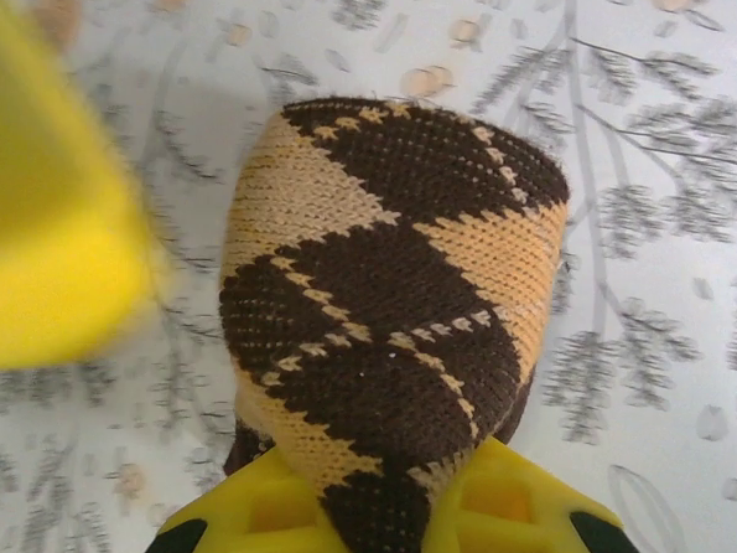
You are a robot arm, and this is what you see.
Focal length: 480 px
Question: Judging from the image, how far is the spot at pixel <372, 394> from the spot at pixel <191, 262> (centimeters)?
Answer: 11.3 cm

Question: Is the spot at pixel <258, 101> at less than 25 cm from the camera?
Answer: Yes

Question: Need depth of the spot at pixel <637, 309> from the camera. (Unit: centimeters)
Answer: 11.0 cm

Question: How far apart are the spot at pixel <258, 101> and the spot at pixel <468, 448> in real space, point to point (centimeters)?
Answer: 13.7 cm

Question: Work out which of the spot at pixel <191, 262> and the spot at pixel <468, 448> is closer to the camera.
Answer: The spot at pixel <468, 448>

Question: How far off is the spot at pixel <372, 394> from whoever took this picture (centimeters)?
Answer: 6.1 cm

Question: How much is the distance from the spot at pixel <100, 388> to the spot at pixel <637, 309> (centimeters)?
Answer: 15.8 cm

